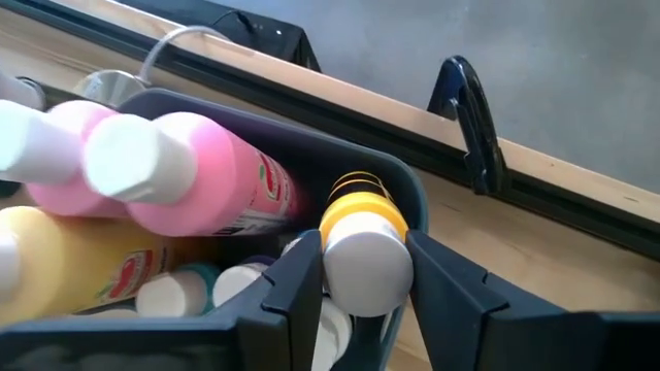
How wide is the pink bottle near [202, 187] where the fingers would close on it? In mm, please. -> Close to 47 mm.
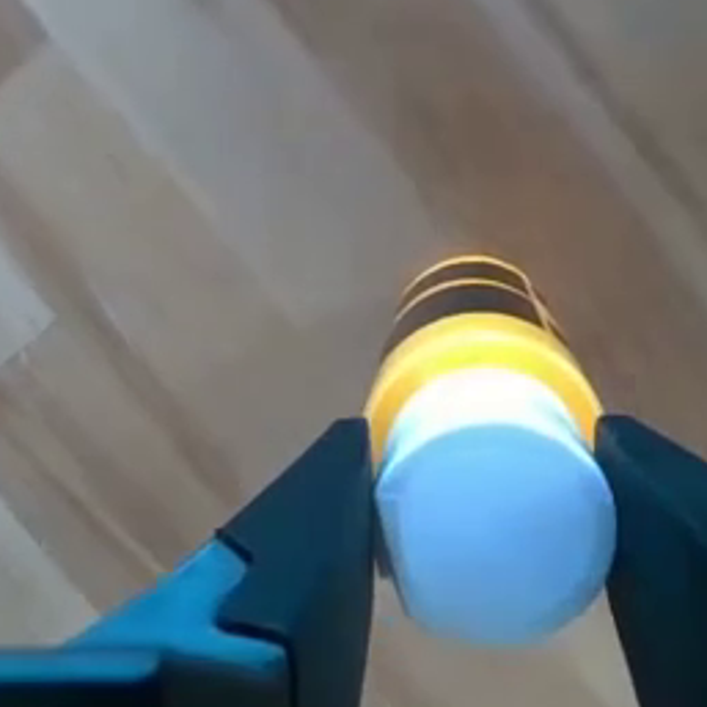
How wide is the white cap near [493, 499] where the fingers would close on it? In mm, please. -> Close to 23 mm.
